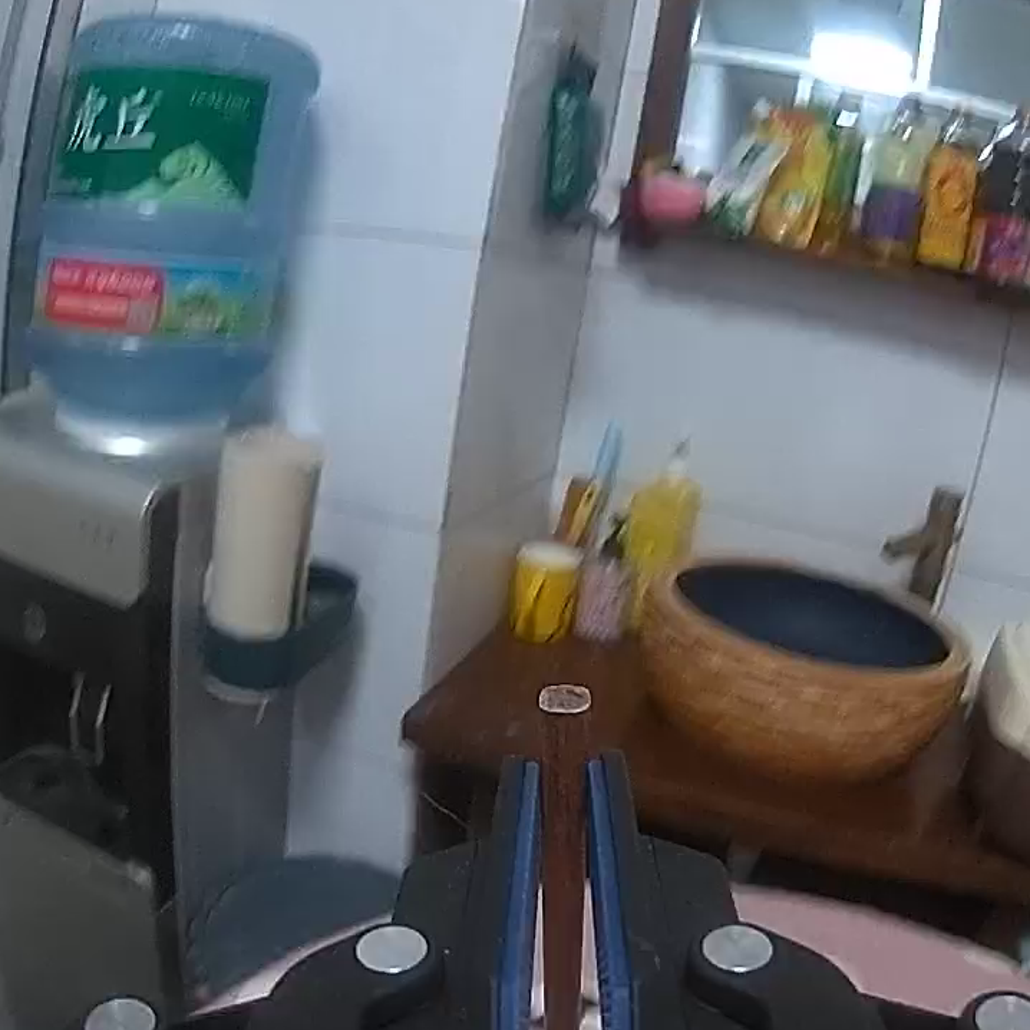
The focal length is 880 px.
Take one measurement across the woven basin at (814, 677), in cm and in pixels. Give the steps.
True span ≈ 34.5 cm
Opposite edges: (641, 630), (947, 715)
Span in pixels = √((947 − 641)² + (715 − 630)²) = 318 px
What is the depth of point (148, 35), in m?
0.615
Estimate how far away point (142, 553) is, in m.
0.685
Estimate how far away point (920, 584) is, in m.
1.114
